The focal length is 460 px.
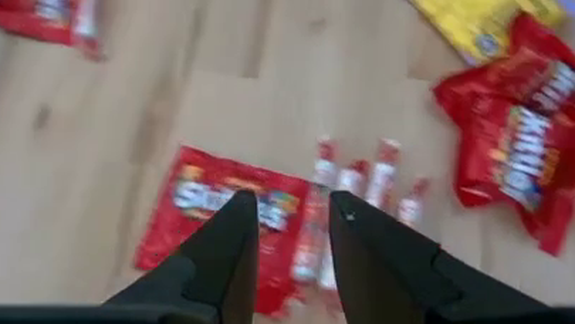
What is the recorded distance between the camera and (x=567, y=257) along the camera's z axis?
24.6 cm

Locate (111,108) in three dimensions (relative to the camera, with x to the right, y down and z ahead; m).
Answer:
(-0.107, -0.032, 0.271)

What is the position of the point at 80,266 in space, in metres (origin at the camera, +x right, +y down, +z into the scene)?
(-0.111, 0.056, 0.242)

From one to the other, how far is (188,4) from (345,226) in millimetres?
247

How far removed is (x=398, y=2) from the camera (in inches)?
11.66

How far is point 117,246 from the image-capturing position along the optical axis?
0.805 ft

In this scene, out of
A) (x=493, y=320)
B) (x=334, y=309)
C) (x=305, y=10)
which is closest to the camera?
(x=493, y=320)

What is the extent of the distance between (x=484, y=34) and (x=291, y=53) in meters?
0.113

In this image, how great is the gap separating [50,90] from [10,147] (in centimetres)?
4.2

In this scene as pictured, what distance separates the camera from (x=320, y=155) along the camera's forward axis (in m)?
0.263

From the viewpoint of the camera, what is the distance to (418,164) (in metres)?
0.261

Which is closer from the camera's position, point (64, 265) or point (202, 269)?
point (202, 269)

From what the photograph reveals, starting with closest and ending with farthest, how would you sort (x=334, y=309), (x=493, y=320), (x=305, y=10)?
(x=493, y=320) → (x=334, y=309) → (x=305, y=10)

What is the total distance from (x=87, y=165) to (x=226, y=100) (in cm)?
9.0

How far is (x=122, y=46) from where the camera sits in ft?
0.935

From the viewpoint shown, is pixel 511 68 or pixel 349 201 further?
pixel 511 68

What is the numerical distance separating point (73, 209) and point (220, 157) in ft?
0.288

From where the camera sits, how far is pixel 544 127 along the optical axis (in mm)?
245

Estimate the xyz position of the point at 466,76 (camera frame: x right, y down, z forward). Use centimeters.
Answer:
(10.0, -4.9, 26.3)

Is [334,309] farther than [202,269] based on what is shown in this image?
Yes

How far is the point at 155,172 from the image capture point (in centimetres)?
25.9

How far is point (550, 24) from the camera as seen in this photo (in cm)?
27.3

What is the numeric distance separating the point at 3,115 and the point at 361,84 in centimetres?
22.0
